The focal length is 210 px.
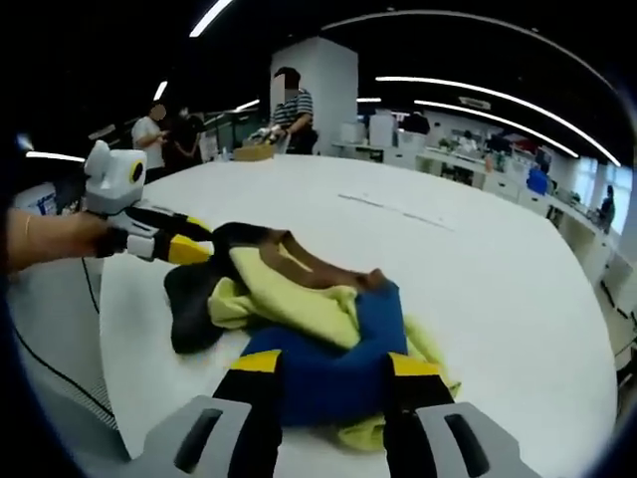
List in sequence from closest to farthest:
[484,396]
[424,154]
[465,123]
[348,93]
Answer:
[484,396], [424,154], [348,93], [465,123]

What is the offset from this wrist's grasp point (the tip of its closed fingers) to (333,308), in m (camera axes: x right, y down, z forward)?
(-0.007, -0.015, 0.034)

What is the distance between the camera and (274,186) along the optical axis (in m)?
0.589

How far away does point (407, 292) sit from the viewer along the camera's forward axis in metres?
0.228

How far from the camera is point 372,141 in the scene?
7.221ft

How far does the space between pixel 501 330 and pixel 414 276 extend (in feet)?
0.432

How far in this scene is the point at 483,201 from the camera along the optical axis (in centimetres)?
55.1

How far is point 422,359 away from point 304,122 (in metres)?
1.753

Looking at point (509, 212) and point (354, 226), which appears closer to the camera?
point (354, 226)

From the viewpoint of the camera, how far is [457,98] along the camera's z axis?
10.782 feet

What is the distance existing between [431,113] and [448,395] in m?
5.912

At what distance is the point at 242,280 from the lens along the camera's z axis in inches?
7.57

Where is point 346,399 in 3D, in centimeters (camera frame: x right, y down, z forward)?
(1.1, 8.6, 10.5)

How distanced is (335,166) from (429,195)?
1.465 ft

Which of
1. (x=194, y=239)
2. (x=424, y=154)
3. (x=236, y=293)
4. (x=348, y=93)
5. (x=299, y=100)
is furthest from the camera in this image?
(x=348, y=93)

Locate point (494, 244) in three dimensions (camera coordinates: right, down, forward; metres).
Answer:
(0.322, -0.022, 0.320)

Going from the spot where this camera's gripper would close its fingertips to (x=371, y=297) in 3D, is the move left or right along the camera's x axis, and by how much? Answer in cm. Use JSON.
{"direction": "right", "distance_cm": 2.3}

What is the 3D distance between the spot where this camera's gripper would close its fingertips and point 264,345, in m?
0.064

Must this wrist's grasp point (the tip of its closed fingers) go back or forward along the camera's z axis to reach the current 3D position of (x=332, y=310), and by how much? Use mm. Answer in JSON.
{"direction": "forward", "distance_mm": 32}

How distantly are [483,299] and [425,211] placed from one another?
269mm

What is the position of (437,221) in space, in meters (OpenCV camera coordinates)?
(0.223, -0.071, 0.391)

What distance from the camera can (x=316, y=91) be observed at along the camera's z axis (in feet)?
6.974

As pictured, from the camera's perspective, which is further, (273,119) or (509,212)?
(273,119)

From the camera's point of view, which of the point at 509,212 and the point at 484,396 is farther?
the point at 509,212

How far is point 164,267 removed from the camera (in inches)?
10.37

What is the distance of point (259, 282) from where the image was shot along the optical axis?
0.178m

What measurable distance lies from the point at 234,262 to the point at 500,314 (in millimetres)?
309
